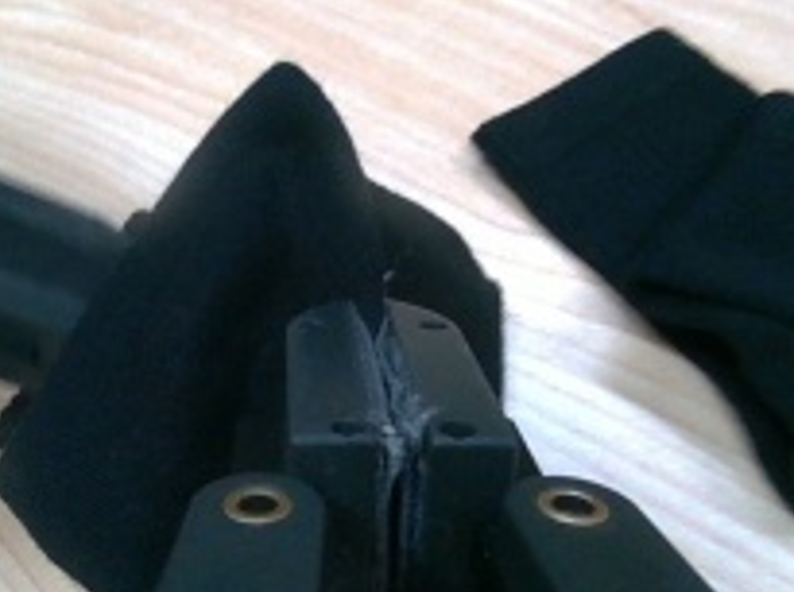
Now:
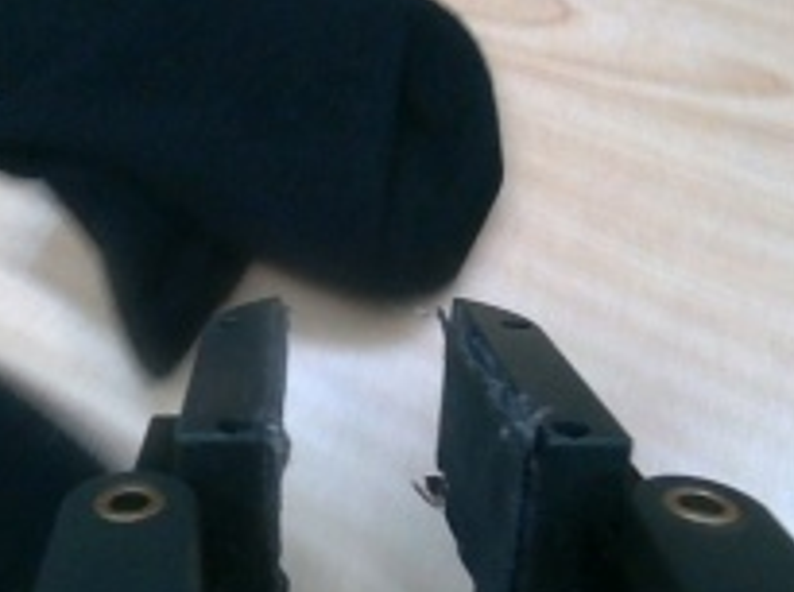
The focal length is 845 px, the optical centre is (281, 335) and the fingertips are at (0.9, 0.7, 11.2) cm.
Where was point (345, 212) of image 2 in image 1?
out of view
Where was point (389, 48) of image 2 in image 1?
out of view
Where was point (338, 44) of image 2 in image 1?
out of view
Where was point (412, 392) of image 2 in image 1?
out of view
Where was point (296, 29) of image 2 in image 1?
out of view
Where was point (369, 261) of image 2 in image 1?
out of view
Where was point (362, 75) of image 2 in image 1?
out of view
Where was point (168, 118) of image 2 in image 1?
[780, 267]
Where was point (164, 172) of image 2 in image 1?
[793, 321]
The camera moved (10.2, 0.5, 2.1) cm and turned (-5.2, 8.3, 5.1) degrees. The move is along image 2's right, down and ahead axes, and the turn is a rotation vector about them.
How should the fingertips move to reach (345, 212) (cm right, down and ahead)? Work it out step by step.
Match in image 1: out of view, so can't triangulate
Depth ≈ 16.2 cm
Right of the camera = (x - centre x) · depth / focal length = (345 - 281) · 16.2 / 845 = 1.2 cm
Down from the camera = (y - centre y) · depth / focal length = (212 - 335) · 16.2 / 845 = -2.4 cm
From the fingertips = (right, down, depth) - fingertips = (1.2, -2.4, 16.2) - (0.9, 0.7, 11.2) = (0.3, -3.1, 5.0) cm
Between the fingers? no
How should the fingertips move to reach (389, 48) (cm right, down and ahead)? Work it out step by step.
Match in image 1: out of view, so can't triangulate
Depth ≈ 18.0 cm
Right of the camera = (x - centre x) · depth / focal length = (389 - 281) · 18.0 / 845 = 2.3 cm
Down from the camera = (y - centre y) · depth / focal length = (48 - 335) · 18.0 / 845 = -6.1 cm
From the fingertips = (right, down, depth) - fingertips = (2.3, -6.1, 18.0) - (0.9, 0.7, 11.2) = (1.4, -6.8, 6.8) cm
Between the fingers? no
